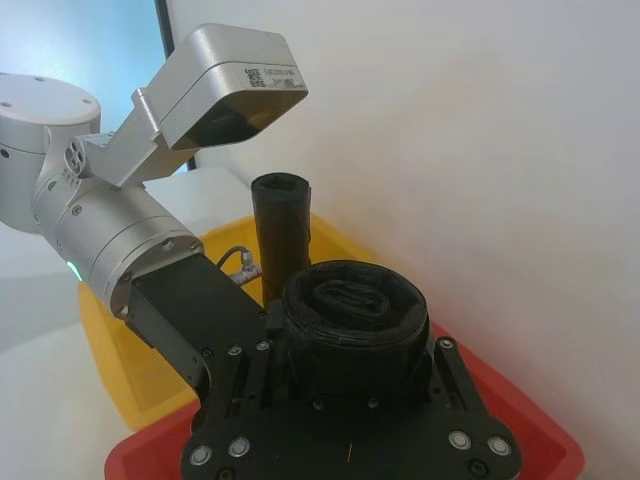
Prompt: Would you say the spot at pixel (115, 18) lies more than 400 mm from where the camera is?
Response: Yes

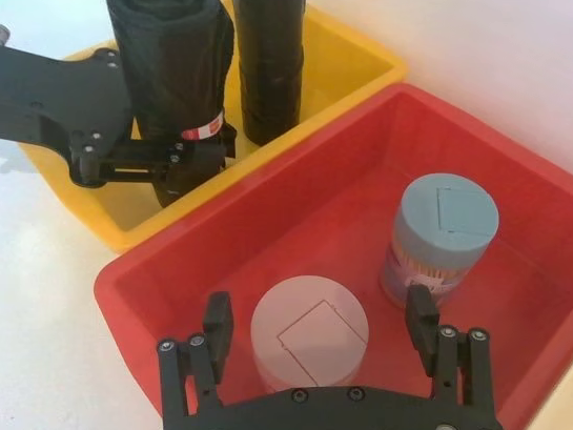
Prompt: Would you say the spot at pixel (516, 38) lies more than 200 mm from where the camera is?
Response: Yes

